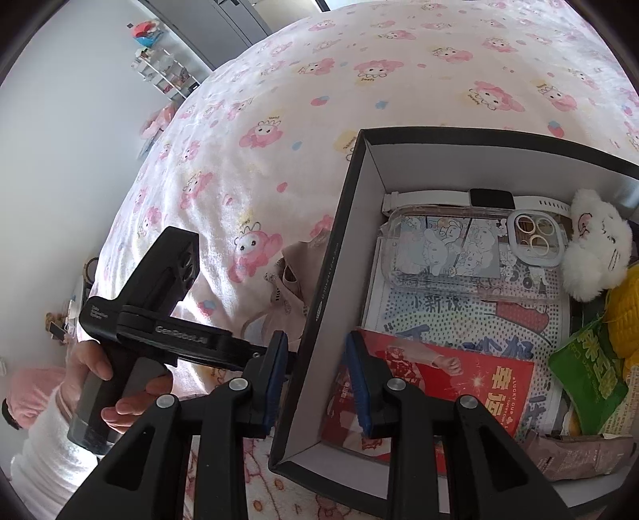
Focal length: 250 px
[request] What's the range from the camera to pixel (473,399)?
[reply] I'd estimate 6.4 centimeters.
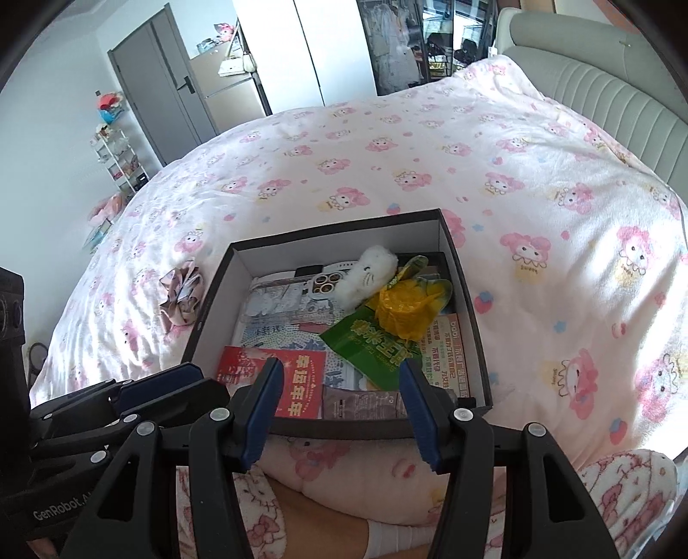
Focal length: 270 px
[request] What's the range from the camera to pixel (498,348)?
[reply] I'd estimate 27.1 centimeters.
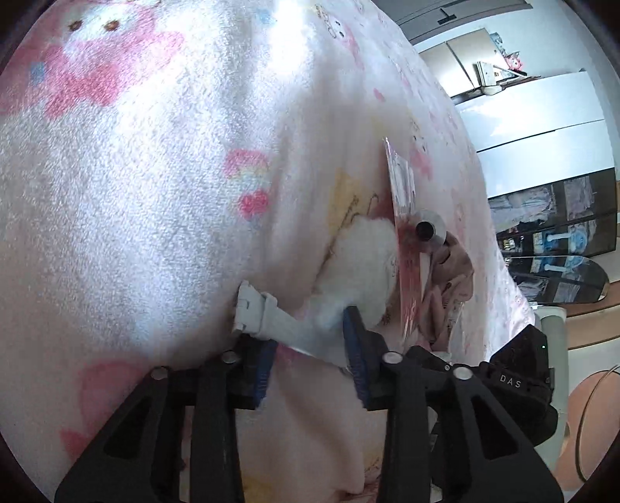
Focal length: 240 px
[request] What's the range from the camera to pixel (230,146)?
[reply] I'd estimate 7.4 centimeters.
